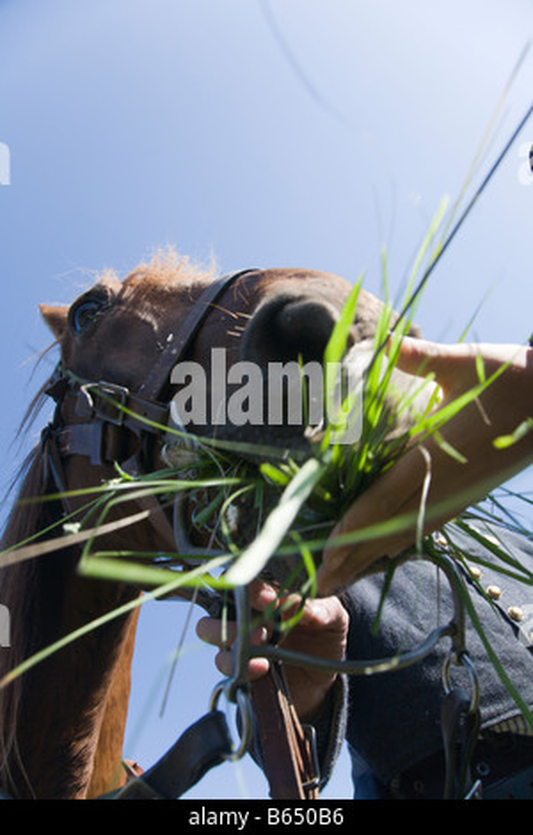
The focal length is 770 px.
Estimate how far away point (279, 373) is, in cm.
45.6
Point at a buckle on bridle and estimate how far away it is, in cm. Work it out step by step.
Location: (103, 402)
Endpoints: (80, 395), (125, 405)
Apparent span = √((125 − 80)² + (405 − 395)²) = 46 px
Actual span ≈ 3.8 cm
Depth = focal length × actual span / apparent span = 770 × 3.8 / 46 = 63.6 cm
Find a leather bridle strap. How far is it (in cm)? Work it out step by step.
Location: (283, 739)
Endpoints: (270, 663), (299, 798)
Apparent span = √((299 − 270)² + (798 − 663)²) = 138 px
Actual span ≈ 10.5 cm
Depth = focal length × actual span / apparent span = 770 × 10.5 / 138 = 58.6 cm
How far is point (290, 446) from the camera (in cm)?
44.6
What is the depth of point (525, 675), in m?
0.657
